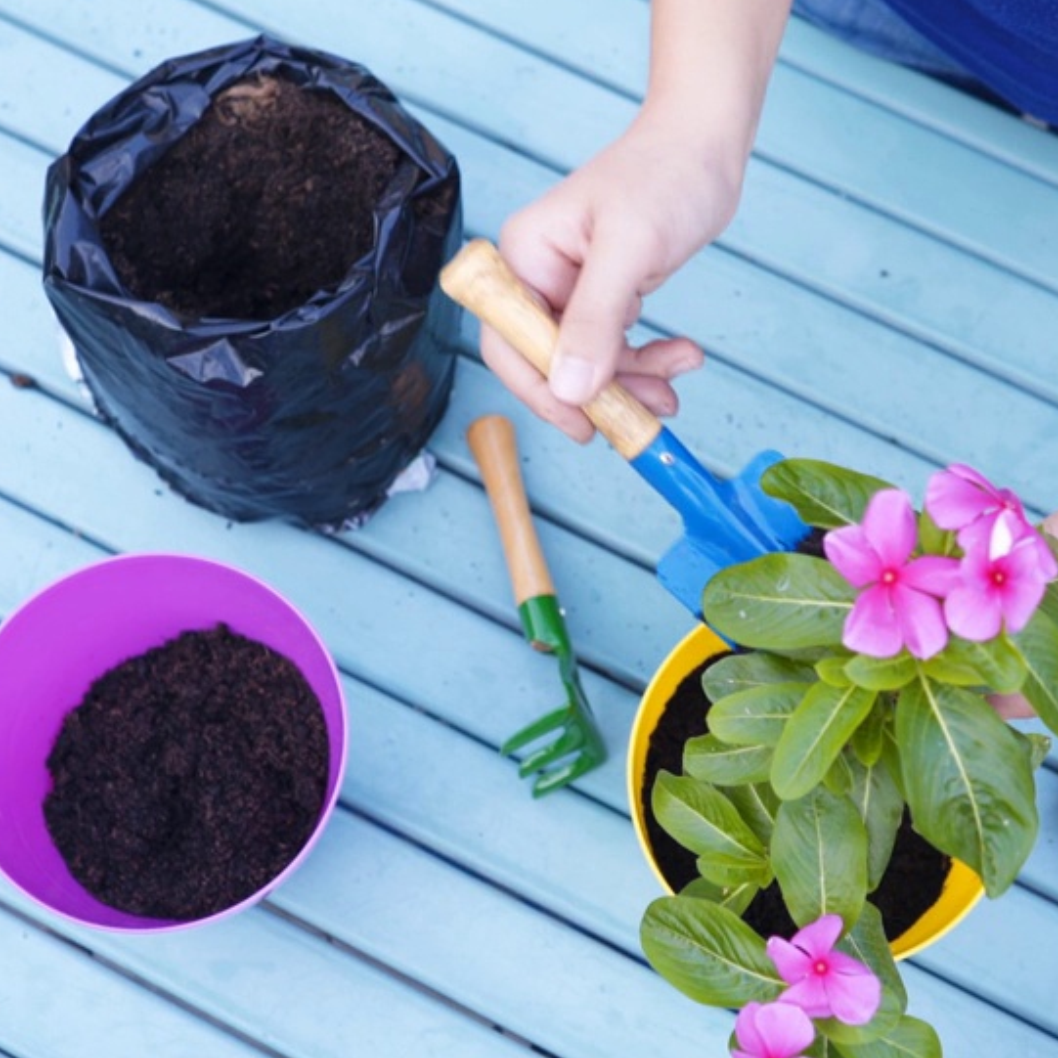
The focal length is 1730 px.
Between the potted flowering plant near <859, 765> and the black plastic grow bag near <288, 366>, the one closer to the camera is the potted flowering plant.
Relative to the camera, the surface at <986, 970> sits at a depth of 73.1 cm.
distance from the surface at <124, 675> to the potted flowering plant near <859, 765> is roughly 33.1 cm
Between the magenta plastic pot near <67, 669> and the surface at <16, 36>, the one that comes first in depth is the magenta plastic pot near <67, 669>.
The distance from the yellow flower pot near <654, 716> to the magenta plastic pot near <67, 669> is 24.4 cm.
